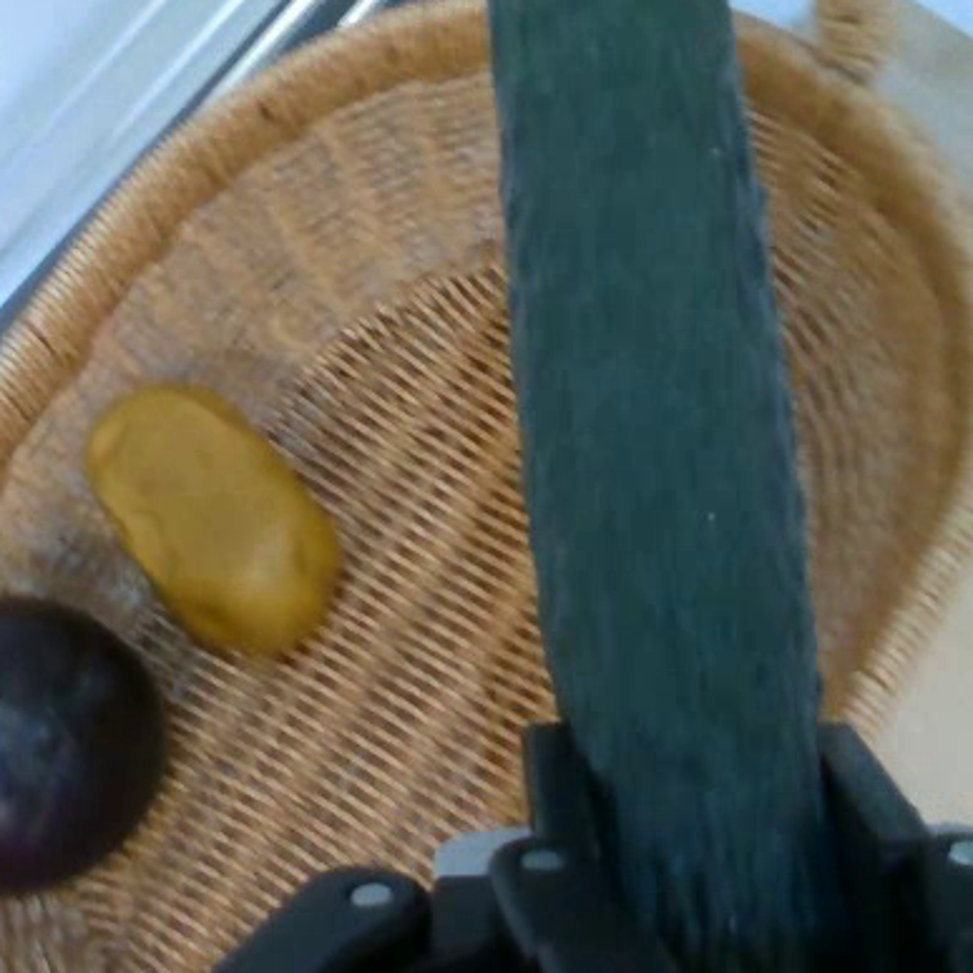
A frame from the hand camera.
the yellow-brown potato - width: 4.9 centimetres.
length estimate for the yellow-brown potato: 8.8 centimetres.
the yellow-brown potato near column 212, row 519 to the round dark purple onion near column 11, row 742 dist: 7.9 centimetres.
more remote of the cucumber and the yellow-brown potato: The yellow-brown potato.
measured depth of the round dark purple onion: 39.1 centimetres.
